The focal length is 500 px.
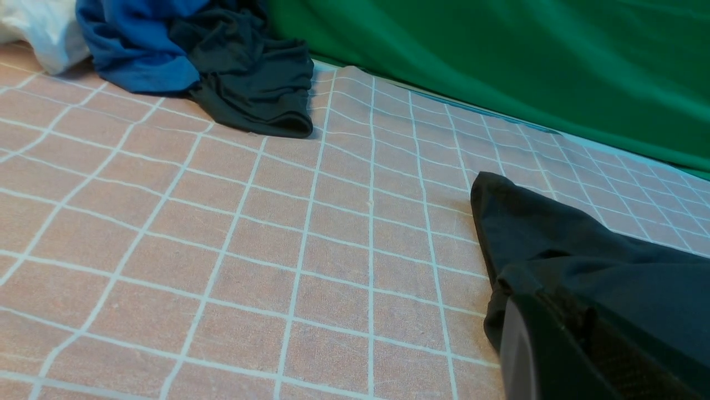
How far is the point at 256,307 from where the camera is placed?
0.927ft

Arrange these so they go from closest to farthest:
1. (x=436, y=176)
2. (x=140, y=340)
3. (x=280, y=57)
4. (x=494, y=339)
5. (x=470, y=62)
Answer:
1. (x=140, y=340)
2. (x=494, y=339)
3. (x=436, y=176)
4. (x=280, y=57)
5. (x=470, y=62)

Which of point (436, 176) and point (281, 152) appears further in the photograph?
point (436, 176)

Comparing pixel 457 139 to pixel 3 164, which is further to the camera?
pixel 457 139

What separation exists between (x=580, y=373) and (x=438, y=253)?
29.0 cm

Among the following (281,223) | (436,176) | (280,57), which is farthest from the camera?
(280,57)

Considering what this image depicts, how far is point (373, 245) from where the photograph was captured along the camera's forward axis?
0.360 m

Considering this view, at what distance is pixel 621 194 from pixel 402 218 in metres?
0.312

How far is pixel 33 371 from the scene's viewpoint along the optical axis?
217 mm

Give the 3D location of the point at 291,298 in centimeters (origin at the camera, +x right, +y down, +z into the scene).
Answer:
(-3.9, 5.4, 29.6)

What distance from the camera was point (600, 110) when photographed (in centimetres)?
66.1

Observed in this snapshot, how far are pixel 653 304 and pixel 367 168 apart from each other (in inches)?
9.43

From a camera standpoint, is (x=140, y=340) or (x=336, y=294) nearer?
(x=140, y=340)

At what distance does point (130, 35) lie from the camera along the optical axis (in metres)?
0.433

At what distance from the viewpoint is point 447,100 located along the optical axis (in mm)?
646

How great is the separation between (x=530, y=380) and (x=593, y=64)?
63.1cm

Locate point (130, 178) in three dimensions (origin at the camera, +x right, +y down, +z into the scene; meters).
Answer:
(-0.153, -0.019, 0.341)

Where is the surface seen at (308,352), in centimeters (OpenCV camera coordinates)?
(-2.6, 7.8, 26.9)

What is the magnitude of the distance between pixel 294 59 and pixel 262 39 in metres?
0.041

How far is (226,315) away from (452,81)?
466 mm

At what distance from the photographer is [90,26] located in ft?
1.409

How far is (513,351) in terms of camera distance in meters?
0.109

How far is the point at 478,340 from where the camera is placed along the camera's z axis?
0.313 meters
